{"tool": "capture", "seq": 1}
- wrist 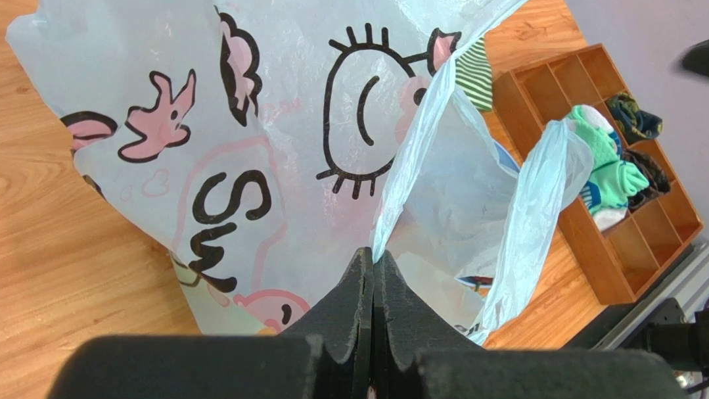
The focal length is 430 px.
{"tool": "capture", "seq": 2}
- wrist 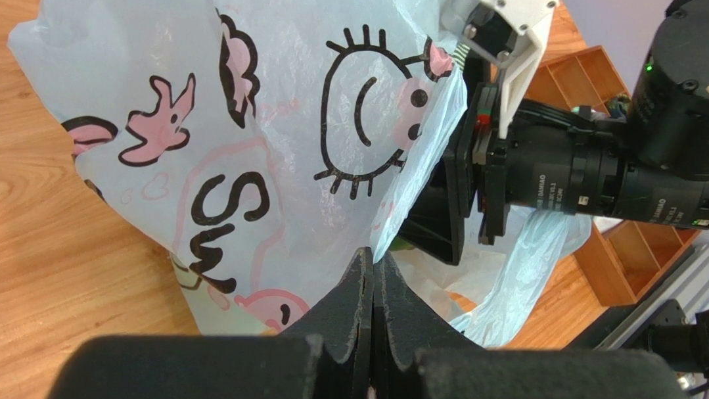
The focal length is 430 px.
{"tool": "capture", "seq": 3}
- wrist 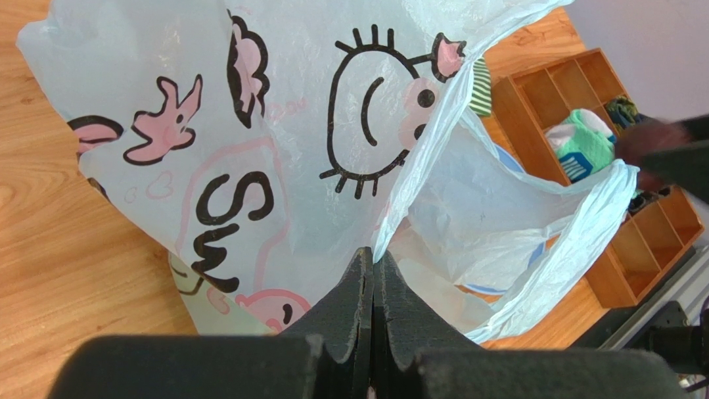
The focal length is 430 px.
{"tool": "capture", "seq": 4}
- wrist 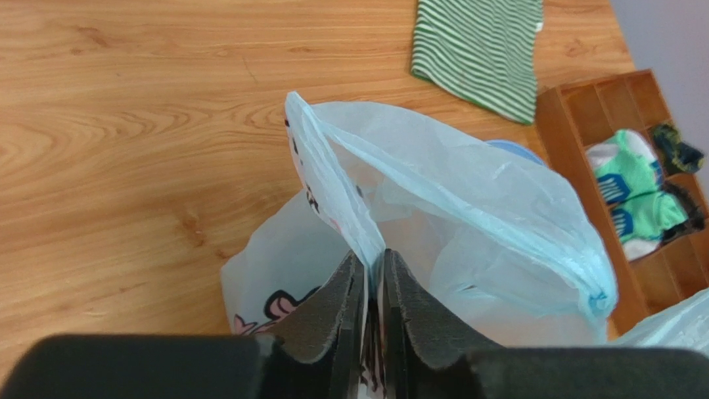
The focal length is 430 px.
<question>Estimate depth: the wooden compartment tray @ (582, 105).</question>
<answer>about 60.8 cm</answer>
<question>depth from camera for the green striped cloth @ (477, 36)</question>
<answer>about 56.0 cm</answer>
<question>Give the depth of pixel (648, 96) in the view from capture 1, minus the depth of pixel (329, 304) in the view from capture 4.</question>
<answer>64.0 cm</answer>
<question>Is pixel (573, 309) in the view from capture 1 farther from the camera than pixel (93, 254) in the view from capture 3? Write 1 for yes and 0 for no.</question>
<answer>1</answer>
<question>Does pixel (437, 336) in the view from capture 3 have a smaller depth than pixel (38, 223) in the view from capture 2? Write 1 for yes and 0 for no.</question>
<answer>1</answer>
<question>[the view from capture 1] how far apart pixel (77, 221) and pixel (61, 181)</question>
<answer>about 3.6 cm</answer>
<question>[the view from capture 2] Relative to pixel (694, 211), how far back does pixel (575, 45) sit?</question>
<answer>about 54.5 cm</answer>
